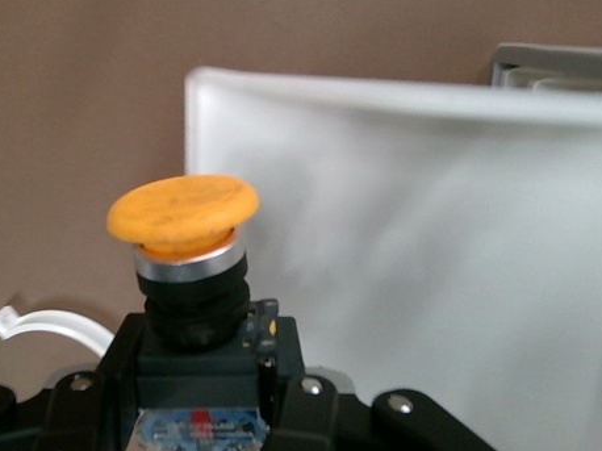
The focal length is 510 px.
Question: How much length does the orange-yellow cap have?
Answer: 4.0 centimetres.

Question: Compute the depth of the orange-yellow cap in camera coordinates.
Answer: 13.0 centimetres.

